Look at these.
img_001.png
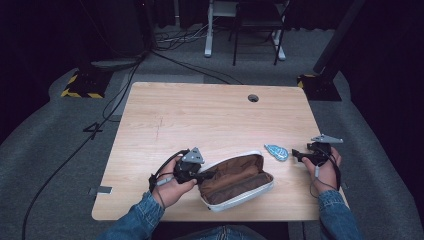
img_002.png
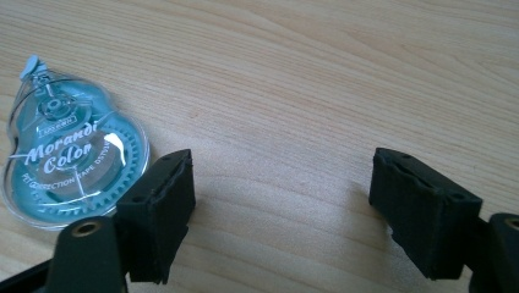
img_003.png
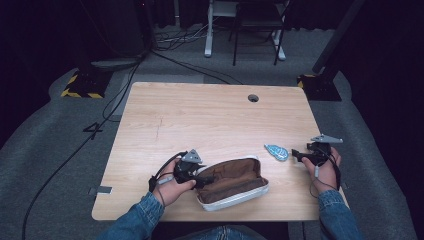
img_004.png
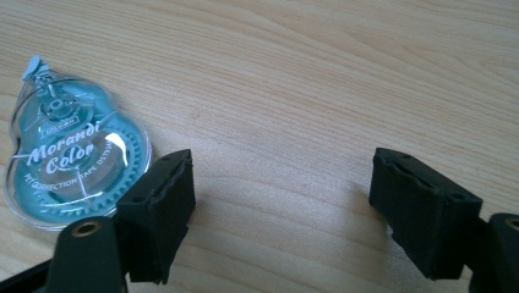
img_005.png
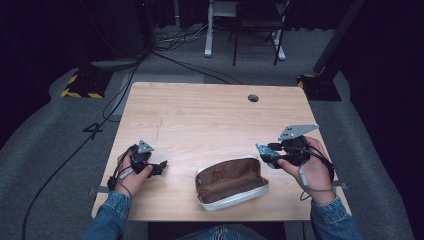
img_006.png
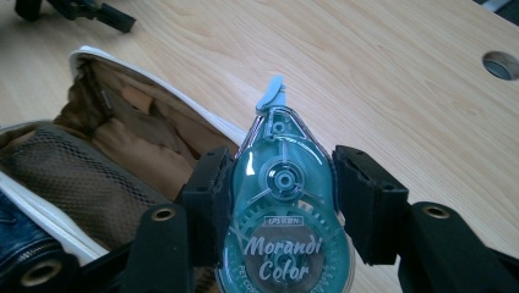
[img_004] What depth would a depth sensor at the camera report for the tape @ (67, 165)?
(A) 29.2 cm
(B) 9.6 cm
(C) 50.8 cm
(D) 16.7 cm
B

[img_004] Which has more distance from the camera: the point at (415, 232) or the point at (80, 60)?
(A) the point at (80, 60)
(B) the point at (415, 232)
A

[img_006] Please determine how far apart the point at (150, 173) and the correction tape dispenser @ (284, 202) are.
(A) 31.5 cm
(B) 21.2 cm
B

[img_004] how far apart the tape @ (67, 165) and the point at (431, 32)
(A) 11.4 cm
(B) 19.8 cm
B

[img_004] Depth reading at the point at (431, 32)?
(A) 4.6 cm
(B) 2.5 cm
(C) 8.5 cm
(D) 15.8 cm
D

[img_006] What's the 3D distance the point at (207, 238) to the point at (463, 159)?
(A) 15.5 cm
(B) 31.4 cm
B

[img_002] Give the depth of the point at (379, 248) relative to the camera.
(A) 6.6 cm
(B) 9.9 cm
B

